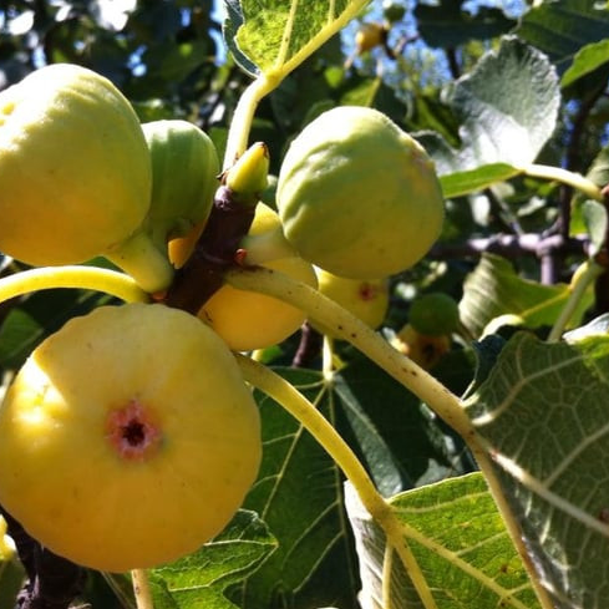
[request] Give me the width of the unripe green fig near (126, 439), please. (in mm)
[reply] About 49 millimeters, judging by the image.
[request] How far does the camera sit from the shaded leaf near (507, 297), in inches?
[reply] Somewhere near 22.7 inches.
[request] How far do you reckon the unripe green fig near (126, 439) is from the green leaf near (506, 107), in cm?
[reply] About 34.5 centimeters.
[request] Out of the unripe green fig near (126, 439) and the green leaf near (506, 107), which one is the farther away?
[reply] My answer is the green leaf.
